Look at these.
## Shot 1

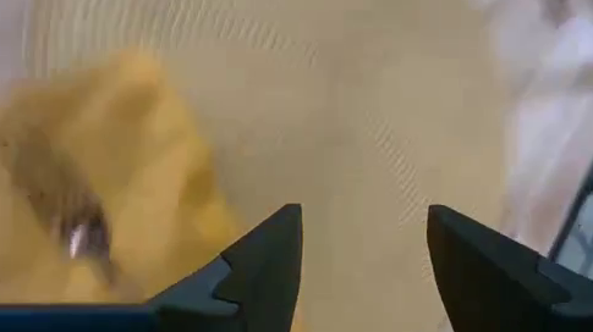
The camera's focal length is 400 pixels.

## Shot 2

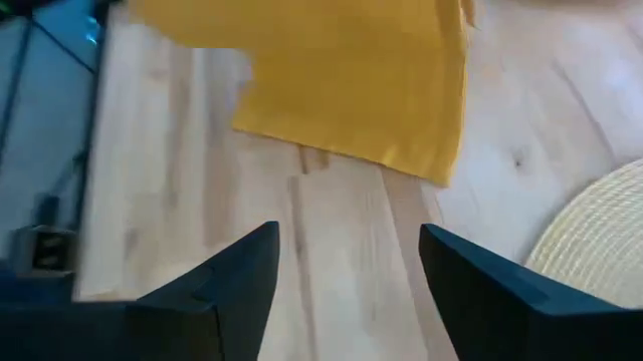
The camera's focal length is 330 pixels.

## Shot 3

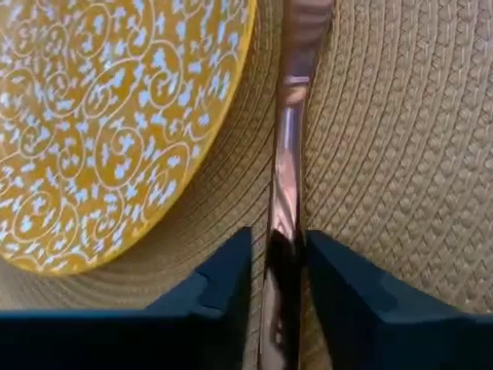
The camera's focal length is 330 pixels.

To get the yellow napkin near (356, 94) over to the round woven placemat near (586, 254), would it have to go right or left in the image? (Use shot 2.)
right
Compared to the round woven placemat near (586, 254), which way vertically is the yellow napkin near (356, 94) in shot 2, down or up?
up
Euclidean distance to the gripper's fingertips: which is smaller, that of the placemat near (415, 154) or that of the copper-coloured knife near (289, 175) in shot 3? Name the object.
copper-coloured knife
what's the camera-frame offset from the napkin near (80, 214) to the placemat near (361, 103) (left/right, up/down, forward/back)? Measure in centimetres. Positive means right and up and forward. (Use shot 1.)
[+14.7, +6.9, +11.4]
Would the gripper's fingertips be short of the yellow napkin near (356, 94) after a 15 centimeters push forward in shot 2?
yes
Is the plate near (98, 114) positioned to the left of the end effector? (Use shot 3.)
yes
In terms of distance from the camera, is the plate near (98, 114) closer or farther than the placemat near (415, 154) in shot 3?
farther
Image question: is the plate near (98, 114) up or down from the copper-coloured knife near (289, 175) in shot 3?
up
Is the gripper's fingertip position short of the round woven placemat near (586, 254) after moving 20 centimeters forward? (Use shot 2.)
no
